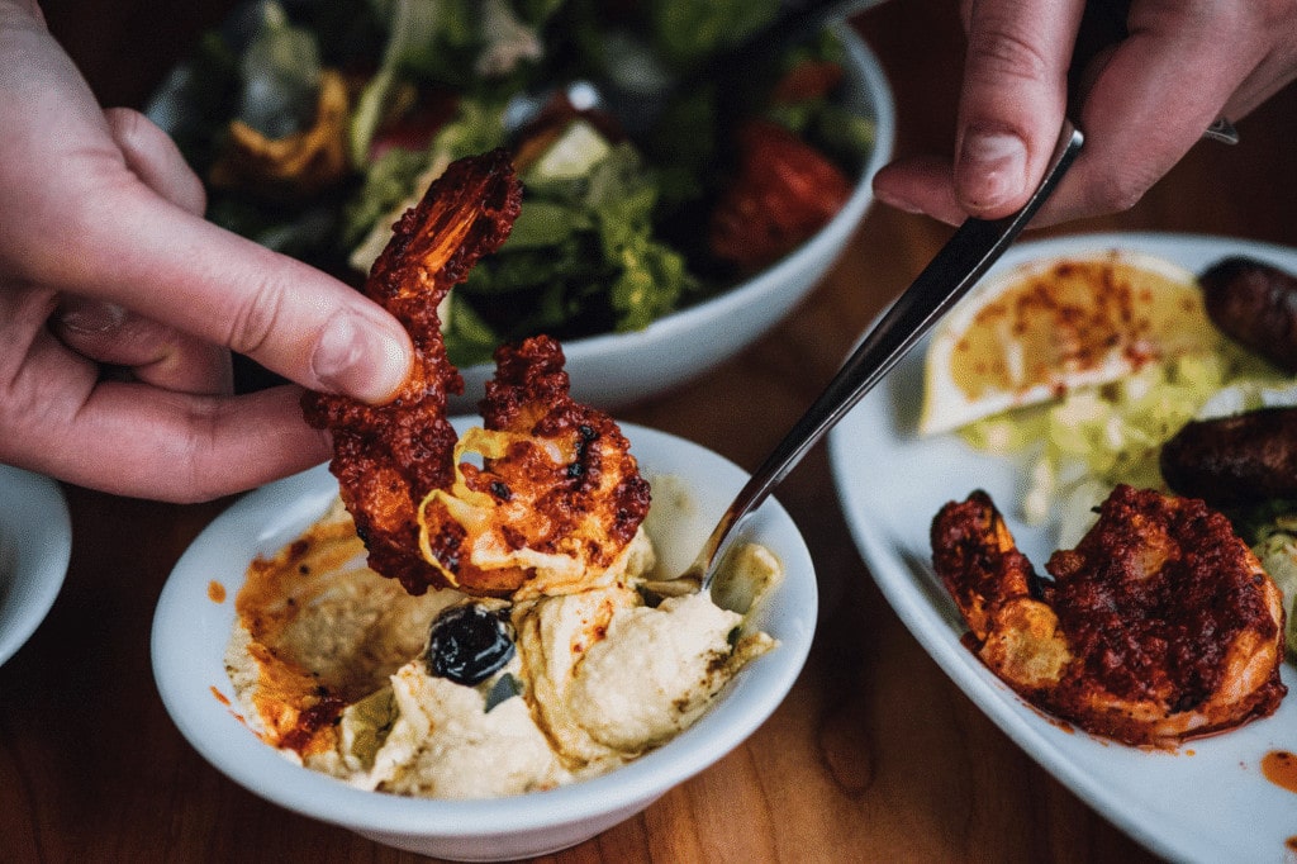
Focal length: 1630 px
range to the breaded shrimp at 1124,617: 33.5 cm
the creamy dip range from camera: 29.4 cm
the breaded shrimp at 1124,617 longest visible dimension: 7.4 cm
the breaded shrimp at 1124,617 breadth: 5.1 cm
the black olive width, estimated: 1.7 cm
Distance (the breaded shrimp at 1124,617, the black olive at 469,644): 13.5 cm
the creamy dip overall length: 10.2 cm
